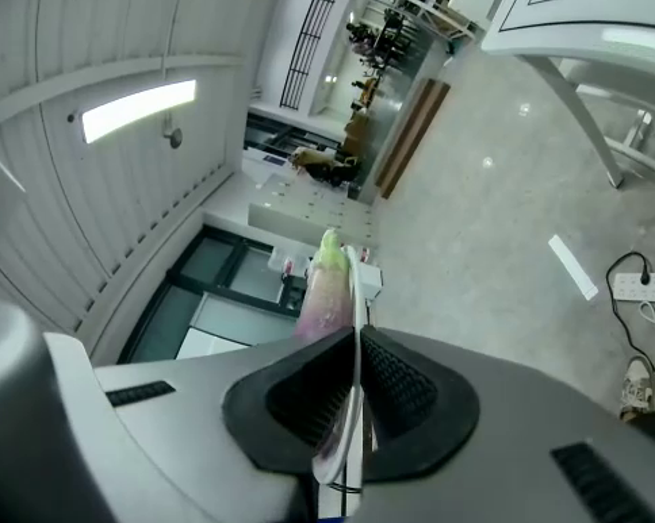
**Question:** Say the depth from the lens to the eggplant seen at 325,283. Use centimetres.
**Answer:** About 13.7 cm.

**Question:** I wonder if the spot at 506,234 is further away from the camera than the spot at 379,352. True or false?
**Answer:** True.

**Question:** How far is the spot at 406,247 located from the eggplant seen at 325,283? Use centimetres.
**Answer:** About 189.5 cm.

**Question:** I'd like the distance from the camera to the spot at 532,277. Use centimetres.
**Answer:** About 68.3 cm.

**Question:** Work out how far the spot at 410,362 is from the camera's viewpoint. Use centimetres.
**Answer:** About 7.2 cm.

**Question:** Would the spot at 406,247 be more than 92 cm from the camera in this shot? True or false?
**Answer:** True.

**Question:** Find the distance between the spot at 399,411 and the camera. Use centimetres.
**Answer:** About 7.5 cm.

